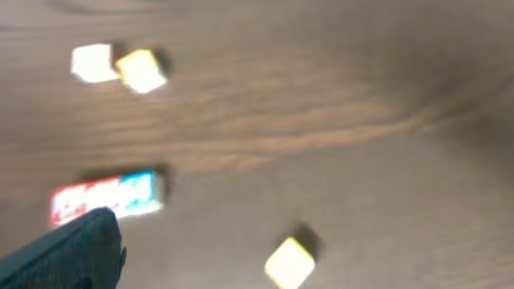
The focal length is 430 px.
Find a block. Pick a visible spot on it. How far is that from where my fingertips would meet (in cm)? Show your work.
Where the fingertips would meet: at (321, 240), depth ≈ 9.5 cm
Block: at (290, 267), depth ≈ 35.7 cm
Ahead = object depth - fingertip depth = 35.7 - 9.5 = 26.2 cm
Right of the fingertips ≈ -2.7 cm
Down from the fingertips ≈ 11.9 cm
Distance = √(ahead² + right² + down²) = √(26.2² + (-2.7)² + 11.9²) = 28.9 cm
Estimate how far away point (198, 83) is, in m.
0.470
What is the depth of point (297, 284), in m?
0.378
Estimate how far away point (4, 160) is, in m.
0.443
